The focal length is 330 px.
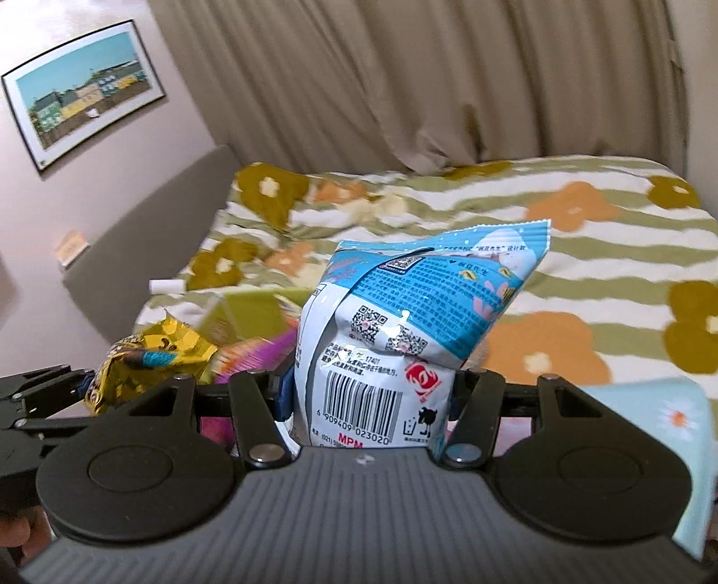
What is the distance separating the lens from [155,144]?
127.6 cm

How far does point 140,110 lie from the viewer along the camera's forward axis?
1165 millimetres

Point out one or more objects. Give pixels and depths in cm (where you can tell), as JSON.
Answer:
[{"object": "light blue flowered cloth", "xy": [673, 418]}, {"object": "green box", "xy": [251, 310], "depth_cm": 46.9}, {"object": "pink packet", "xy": [256, 355]}]

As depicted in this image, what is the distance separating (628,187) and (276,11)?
146.5 centimetres

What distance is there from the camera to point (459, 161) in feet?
4.00

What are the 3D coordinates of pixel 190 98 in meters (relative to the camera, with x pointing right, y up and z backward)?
(-0.922, 0.966, -1.422)

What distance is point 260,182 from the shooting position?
1222 millimetres

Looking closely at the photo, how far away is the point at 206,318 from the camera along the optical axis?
45.4 centimetres

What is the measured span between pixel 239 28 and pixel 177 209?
2.897ft

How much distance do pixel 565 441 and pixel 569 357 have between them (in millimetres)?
581

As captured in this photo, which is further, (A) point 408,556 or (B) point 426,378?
(B) point 426,378

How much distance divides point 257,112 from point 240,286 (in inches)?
37.04

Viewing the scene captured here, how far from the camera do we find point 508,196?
93.2 cm

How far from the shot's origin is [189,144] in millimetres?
1457

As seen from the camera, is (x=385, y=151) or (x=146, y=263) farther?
(x=385, y=151)

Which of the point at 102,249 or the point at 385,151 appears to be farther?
the point at 385,151

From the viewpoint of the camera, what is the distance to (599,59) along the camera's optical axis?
0.75 m

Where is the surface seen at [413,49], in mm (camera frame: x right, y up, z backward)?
(182, 833, -993)
